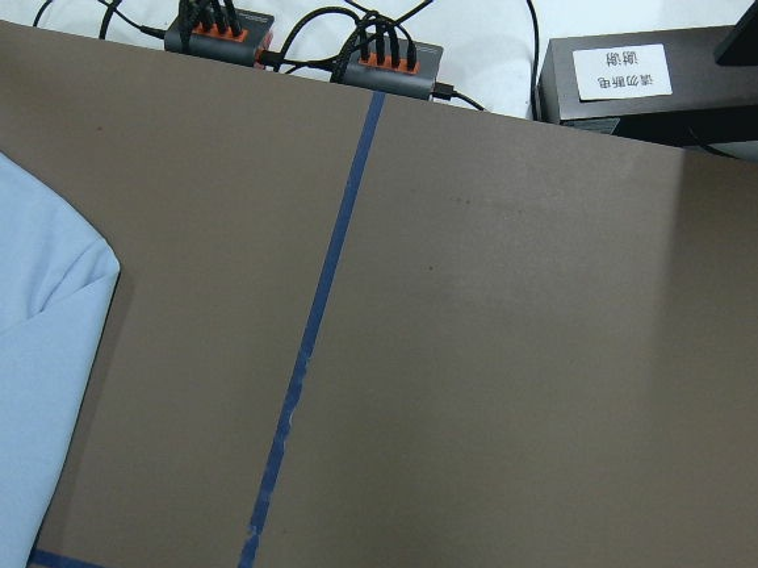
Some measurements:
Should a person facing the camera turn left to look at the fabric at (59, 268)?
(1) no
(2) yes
(1)
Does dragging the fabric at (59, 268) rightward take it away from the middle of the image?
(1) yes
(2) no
(2)
